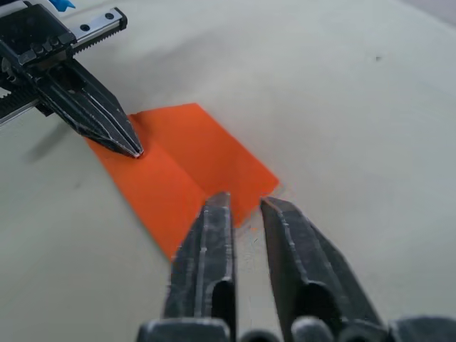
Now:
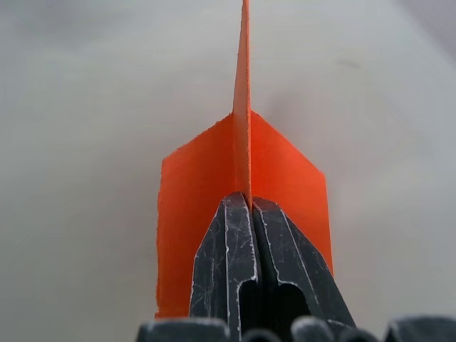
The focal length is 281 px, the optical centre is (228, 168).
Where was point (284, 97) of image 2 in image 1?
[324, 98]
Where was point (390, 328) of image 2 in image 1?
on the gripper
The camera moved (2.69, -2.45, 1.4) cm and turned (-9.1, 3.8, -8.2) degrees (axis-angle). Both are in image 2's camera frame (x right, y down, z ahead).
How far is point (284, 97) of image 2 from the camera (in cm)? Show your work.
In image 1: (324, 98)
Lens distortion: small
Corrected for the turn = (324, 98) rotated by (9.1, -3.8, 8.2) degrees = (320, 64)
Shift in x = 320 - 284 = 36 px
Pixels from centre = 320 - 228 = 92 px
Depth = (focal length · move right - pixels from centre · move ahead) / shift = (281 · 2.69 - 92 · 1.4) / 36 = (755.89 - 128.8) / 36 = 627.09 / 36 = 17.4 cm
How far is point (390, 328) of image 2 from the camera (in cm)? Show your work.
In image 1: it moves with the camera, so can't triangulate
Depth by eye ≈ 4.5 cm
